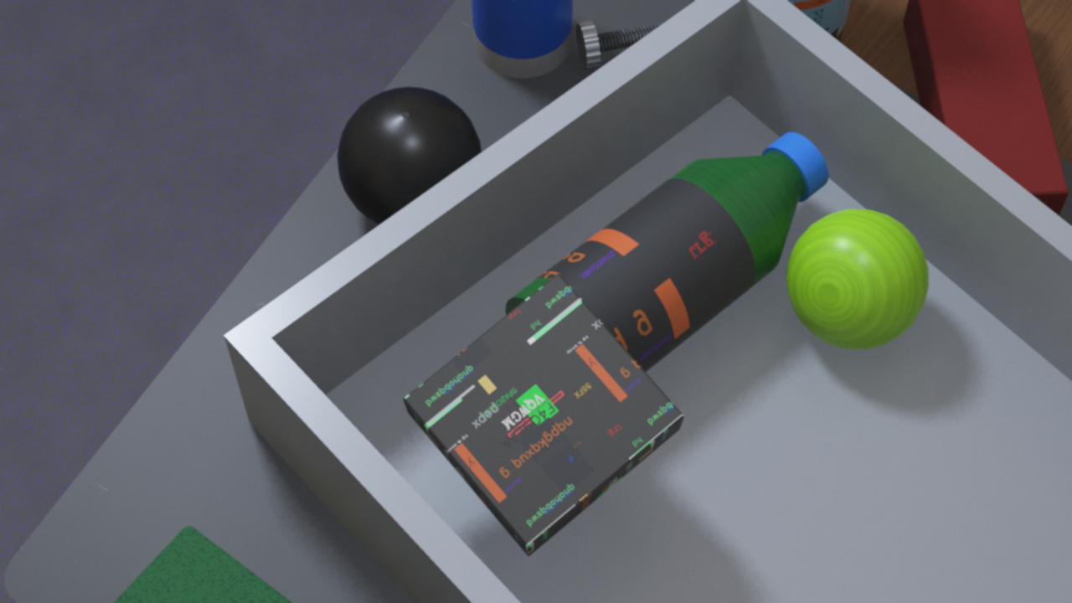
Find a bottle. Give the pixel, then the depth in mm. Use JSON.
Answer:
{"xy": [690, 246], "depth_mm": 768}

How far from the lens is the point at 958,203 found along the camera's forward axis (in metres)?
0.789

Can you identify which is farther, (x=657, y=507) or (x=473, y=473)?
(x=657, y=507)

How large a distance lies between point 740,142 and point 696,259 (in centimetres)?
12.2

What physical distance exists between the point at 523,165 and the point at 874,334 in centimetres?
16.9

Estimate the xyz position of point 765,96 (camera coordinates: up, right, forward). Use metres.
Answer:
(0.098, 0.110, 0.861)

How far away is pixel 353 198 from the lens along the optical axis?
817mm

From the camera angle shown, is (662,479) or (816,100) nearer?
(662,479)

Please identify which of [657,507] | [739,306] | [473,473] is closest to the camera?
[473,473]

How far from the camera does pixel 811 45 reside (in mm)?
810

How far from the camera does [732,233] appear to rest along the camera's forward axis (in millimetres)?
776

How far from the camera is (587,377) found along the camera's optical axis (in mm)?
710

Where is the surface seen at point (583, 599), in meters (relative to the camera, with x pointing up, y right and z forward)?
(-0.124, 0.020, 0.747)

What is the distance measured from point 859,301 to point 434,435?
195 millimetres

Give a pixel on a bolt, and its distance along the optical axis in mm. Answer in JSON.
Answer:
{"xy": [605, 41], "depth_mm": 888}

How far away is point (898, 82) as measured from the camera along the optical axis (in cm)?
89.5

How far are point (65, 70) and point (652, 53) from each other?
135.9 cm

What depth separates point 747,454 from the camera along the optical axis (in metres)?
0.783

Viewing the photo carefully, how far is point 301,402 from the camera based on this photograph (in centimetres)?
71.4
